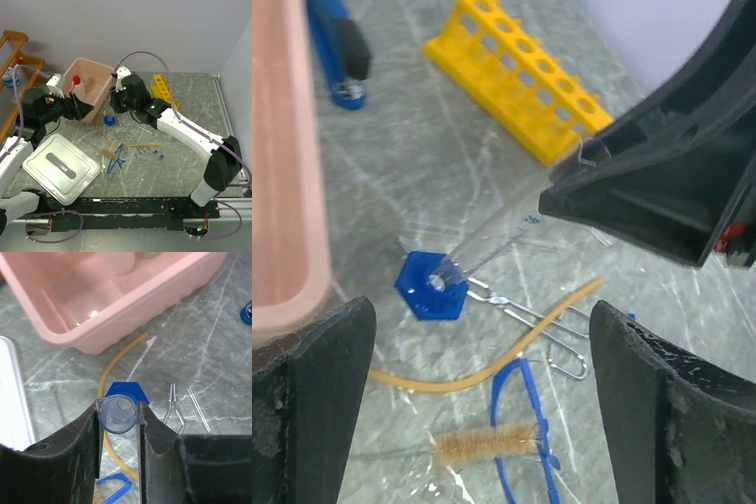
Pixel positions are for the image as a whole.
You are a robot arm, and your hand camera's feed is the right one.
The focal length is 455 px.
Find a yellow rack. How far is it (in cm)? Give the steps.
Position in the image: (518, 89)
Opposite edges: (486, 111), (543, 49)
Size in pixels = sqrt((543 - 486)^2 + (111 - 49)^2) = 84 px
Physical size: about 9.8 cm
Distance = focal length * physical size / size in pixels = 455 * 9.8 / 84 = 53.1 cm
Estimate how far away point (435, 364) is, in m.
0.402
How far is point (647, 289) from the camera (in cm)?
56.6
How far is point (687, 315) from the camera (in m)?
0.581
